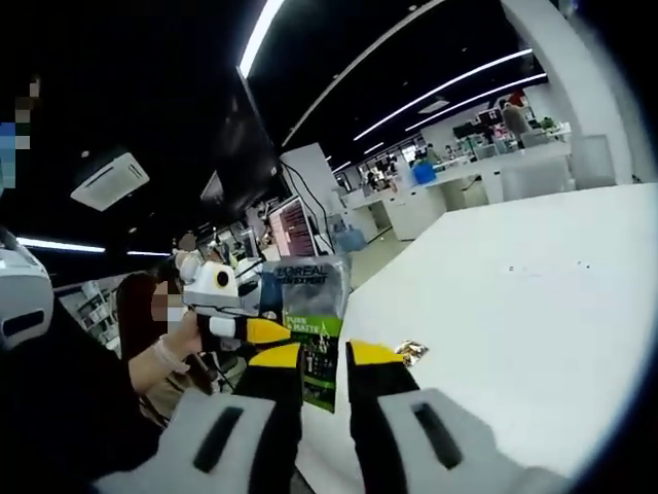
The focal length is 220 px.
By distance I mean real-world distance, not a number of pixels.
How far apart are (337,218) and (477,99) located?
4.466 m

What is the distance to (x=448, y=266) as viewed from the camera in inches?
22.20

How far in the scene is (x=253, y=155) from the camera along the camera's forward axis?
0.530 m

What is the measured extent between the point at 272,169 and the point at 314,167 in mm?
4520

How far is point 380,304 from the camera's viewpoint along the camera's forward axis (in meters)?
0.569

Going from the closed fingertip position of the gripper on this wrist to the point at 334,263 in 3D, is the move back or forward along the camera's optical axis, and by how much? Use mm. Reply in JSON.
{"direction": "forward", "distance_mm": 87}

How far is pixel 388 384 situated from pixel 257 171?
1.909ft

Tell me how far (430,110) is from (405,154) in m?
1.477

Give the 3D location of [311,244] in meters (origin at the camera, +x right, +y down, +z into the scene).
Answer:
(-0.047, -0.007, 0.657)

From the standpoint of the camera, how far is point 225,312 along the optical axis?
26.9 centimetres

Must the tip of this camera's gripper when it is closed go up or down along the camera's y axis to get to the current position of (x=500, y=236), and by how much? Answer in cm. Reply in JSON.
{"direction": "up", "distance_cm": 8.8}

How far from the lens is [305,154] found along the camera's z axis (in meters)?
4.642

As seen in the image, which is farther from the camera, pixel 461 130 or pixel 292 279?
pixel 461 130

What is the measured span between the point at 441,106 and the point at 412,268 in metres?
5.575

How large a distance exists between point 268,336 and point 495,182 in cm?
228.3

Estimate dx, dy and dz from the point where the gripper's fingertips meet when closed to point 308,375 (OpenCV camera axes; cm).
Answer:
(-2.9, 7.4, 6.3)

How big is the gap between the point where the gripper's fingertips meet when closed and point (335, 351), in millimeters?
72

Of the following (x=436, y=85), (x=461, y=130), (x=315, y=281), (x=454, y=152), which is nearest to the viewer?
(x=315, y=281)

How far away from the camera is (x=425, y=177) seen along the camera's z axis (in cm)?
259.7

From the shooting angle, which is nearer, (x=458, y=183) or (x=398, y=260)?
(x=398, y=260)

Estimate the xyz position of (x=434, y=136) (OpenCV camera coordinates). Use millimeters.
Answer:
(2798, -2862, 4605)

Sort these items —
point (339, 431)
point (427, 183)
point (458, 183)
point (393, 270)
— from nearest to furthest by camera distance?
1. point (339, 431)
2. point (393, 270)
3. point (427, 183)
4. point (458, 183)

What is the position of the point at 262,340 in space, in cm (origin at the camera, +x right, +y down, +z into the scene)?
(-6.8, 10.0, 20.9)

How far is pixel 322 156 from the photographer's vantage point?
475.4 centimetres

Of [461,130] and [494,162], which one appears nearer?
[494,162]

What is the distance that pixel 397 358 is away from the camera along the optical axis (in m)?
0.082

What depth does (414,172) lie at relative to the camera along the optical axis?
2690mm
